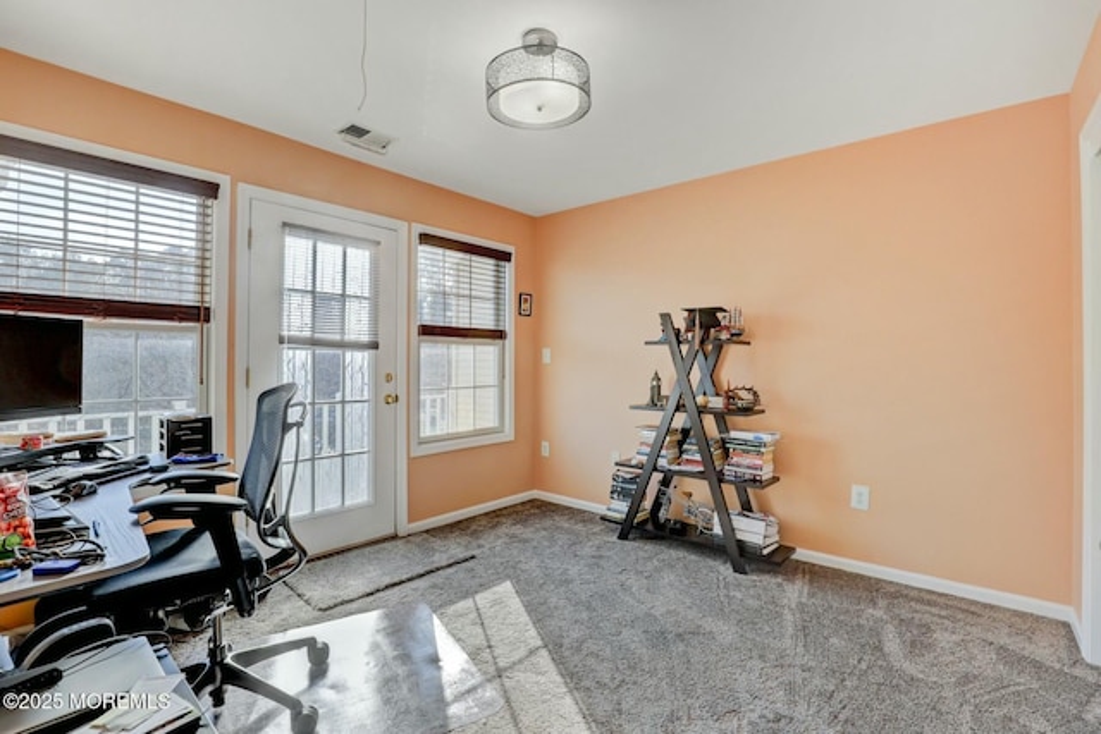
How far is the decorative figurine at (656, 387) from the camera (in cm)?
341.2
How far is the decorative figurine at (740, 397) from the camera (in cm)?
302.9
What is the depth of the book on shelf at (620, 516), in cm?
340.8
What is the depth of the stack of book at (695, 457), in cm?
314.2
